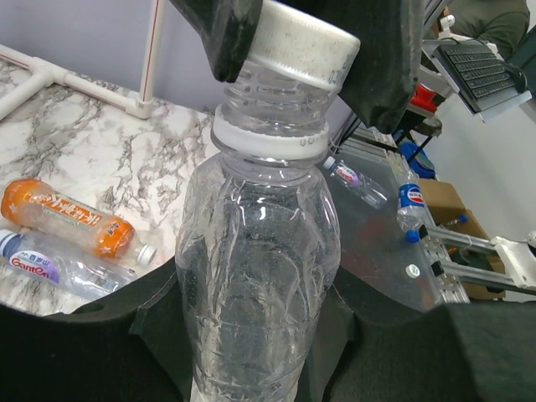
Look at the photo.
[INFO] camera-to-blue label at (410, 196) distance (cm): 88.4
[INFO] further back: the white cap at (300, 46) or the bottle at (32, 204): bottle
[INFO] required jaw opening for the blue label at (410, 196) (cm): 5.8
